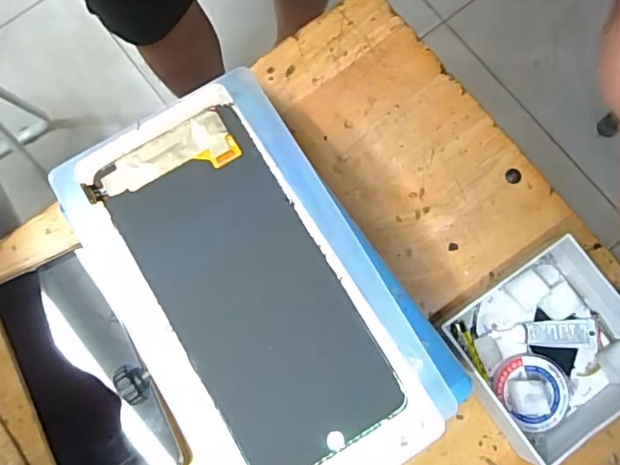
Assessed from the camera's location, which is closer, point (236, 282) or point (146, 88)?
point (236, 282)

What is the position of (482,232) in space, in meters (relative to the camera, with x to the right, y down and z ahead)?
(0.123, 0.000, 0.381)

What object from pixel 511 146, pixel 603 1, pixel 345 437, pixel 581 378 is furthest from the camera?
pixel 603 1

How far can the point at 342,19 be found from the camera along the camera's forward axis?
1.354 feet

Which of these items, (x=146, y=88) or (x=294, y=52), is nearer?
(x=294, y=52)

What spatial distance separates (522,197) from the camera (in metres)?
0.383

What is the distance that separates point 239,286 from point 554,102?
45.41 inches

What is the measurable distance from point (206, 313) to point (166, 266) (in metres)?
0.027

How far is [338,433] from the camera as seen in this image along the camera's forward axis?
0.736 ft

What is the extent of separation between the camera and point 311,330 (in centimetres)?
23.4

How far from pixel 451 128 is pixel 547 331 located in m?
0.157

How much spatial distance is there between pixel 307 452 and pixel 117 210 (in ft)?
0.443

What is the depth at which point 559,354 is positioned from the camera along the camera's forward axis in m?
0.358

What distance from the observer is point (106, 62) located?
1.183 meters

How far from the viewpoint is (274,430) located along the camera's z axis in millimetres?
225

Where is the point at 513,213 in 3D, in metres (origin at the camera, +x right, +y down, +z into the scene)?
(0.145, -0.014, 0.381)

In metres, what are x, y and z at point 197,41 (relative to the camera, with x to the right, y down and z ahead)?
(-0.175, -0.296, 0.839)

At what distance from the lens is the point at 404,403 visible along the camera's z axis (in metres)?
0.226

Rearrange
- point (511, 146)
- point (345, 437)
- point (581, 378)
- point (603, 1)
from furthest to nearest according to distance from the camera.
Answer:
point (603, 1) > point (511, 146) > point (581, 378) > point (345, 437)

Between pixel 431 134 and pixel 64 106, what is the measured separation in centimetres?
99.3

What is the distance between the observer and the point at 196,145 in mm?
249

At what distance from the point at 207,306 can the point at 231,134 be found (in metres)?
0.080

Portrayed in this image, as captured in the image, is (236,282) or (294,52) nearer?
(236,282)
